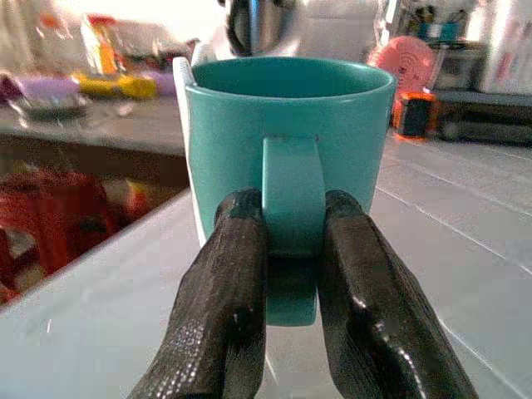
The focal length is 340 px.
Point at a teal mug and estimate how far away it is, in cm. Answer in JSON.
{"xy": [291, 128], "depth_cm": 9.6}
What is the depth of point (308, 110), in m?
0.094
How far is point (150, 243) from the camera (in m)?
0.270
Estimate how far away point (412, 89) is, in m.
0.683
